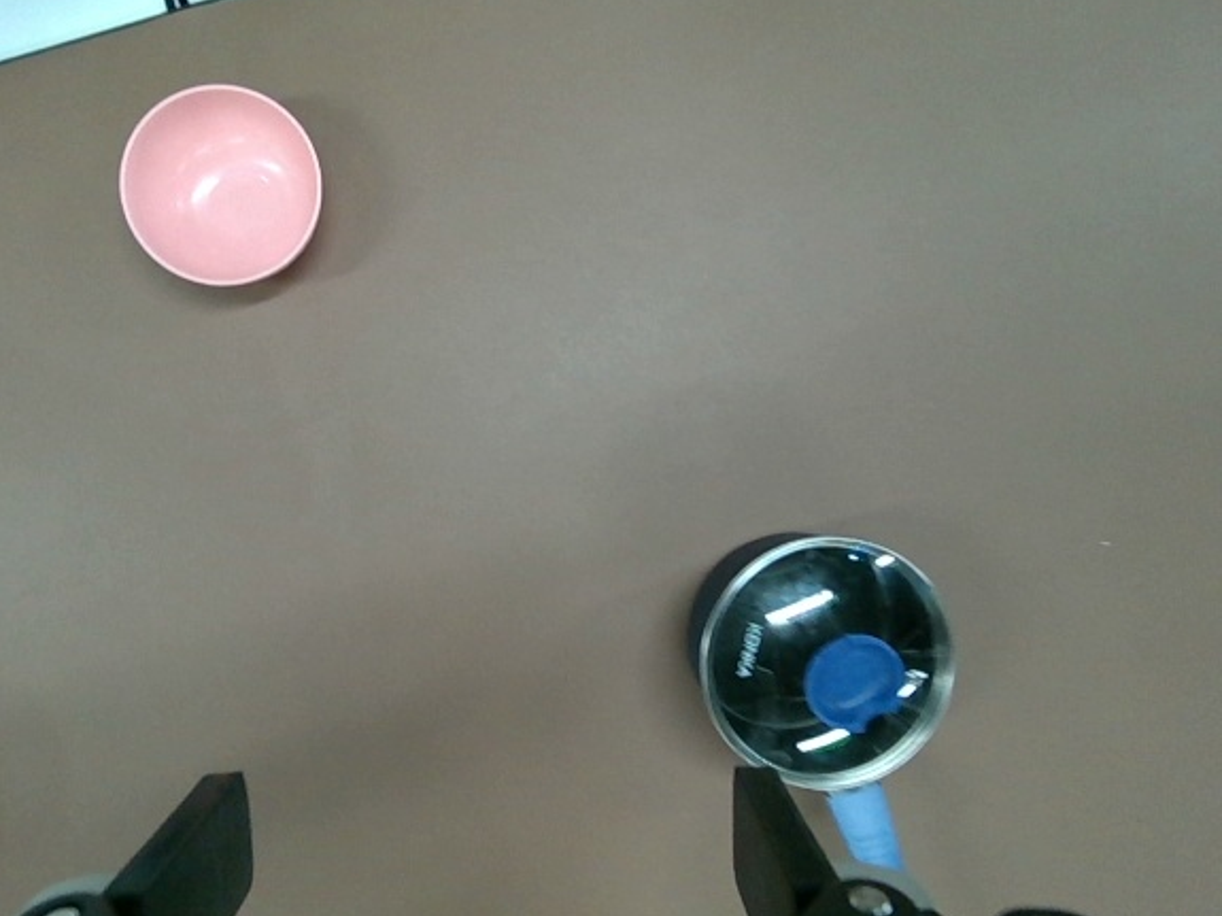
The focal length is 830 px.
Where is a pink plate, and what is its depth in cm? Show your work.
Pixel: (217, 162)
Endpoints: (120, 185), (319, 185)
Span in the image = 319 - 120 = 199 px
True span ~ 13.8 cm
Depth = focal length * true span / span in the image = 830 * 13.8 / 199 = 57.6 cm
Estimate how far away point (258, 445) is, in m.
0.618
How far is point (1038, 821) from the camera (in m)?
0.649
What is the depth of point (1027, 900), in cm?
65.2
